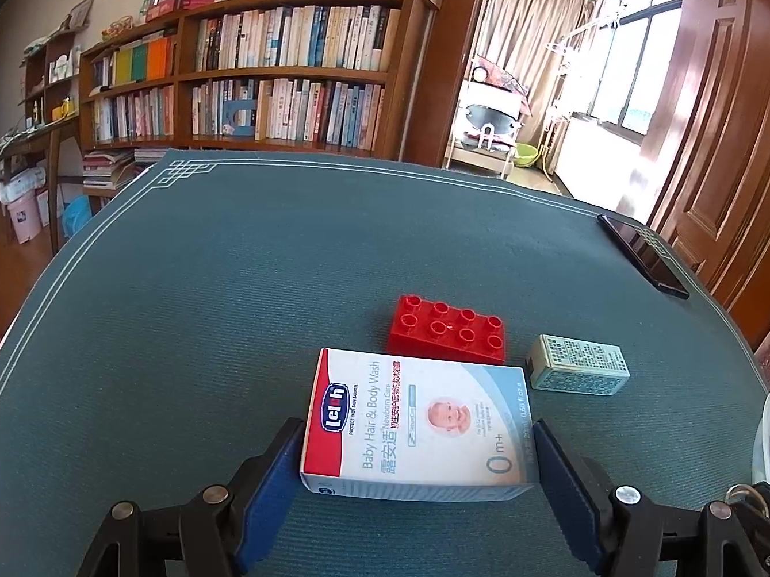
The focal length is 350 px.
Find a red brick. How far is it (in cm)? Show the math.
Location: (448, 329)
Opposite edges: (391, 323), (504, 335)
Size in the image = √((504 − 391)² + (335 − 323)²) = 114 px
True size ≈ 6.5 cm
Depth = focal length × true size ÷ size in the image = 350 × 6.5 ÷ 114 = 20.0 cm
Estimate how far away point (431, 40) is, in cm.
81.9
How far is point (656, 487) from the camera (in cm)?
16.0
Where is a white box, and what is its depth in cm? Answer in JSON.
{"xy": [418, 427], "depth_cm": 10.6}
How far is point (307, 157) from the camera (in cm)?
39.2
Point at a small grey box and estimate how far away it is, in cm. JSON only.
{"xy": [578, 364], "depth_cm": 18.8}
